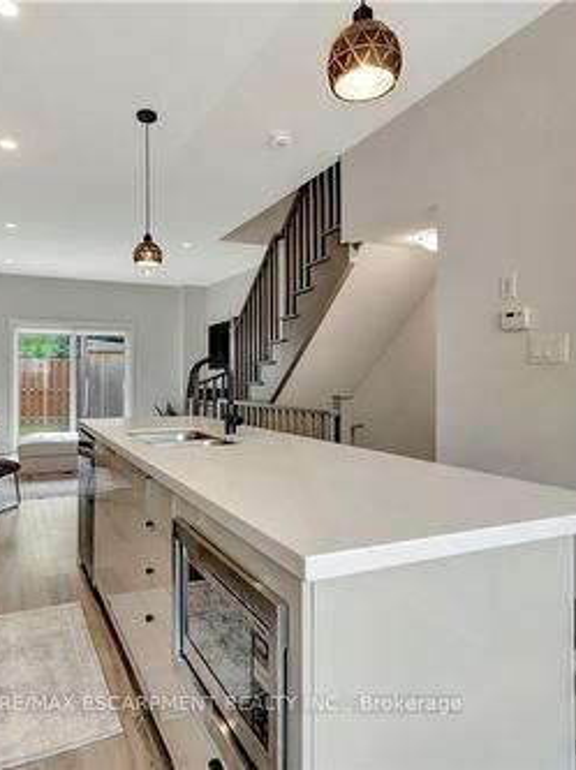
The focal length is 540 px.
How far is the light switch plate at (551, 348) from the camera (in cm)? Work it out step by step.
Endpoints: (526, 348), (570, 348)
True span ~ 19.0 cm
Span in pixels = 570 - 526 = 44 px
Depth = focal length * true span / span in pixels = 540 * 19.0 / 44 = 233.2 cm
